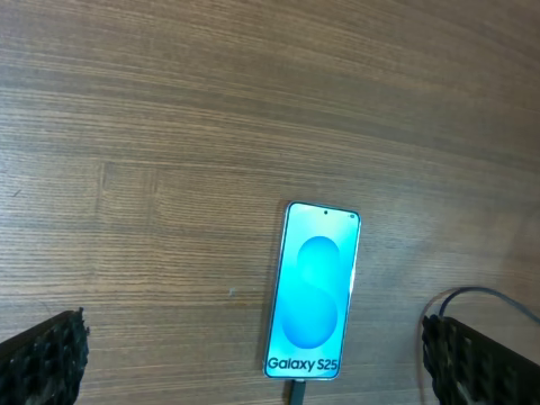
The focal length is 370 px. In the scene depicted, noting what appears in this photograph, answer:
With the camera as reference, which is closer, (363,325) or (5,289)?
(5,289)

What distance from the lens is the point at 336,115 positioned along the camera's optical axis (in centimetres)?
32.7

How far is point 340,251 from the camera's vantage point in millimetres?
315

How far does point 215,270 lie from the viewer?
11.31 inches

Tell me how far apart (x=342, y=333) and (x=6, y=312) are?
25.5cm

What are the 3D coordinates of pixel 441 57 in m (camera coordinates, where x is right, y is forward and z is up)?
(0.174, 0.370, 0.146)

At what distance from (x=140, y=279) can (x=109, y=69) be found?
0.156 metres

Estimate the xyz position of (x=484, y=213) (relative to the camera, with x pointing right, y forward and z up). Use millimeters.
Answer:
(226, 386, -11)

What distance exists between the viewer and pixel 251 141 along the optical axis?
300 millimetres

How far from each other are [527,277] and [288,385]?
0.297 m

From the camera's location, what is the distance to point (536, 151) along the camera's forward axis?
415 millimetres

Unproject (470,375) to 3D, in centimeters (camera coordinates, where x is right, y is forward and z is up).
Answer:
(4.4, 8.0, -3.8)

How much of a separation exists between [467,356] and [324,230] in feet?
0.755

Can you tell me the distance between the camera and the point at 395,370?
1.129 feet

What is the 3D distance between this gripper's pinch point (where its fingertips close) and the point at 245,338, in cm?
21.4

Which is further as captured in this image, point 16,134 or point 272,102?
point 272,102

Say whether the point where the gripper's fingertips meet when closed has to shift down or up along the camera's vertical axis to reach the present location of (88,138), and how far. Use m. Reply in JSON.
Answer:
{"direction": "up", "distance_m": 0.080}

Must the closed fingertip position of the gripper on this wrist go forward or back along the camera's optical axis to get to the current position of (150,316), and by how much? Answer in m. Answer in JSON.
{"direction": "forward", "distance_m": 0.175}

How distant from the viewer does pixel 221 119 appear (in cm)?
29.1

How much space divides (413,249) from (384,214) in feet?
0.156

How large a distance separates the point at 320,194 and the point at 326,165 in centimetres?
2.6

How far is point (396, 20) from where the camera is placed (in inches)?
13.86

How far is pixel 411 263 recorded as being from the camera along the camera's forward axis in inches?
13.86

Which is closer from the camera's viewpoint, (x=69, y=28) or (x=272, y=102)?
(x=69, y=28)

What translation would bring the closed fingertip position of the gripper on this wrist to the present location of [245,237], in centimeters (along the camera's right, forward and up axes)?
(-1.7, 20.1, 0.5)

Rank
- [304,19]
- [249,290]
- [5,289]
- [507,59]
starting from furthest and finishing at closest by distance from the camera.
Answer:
[507,59]
[304,19]
[249,290]
[5,289]

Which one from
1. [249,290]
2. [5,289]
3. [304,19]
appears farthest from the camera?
[304,19]
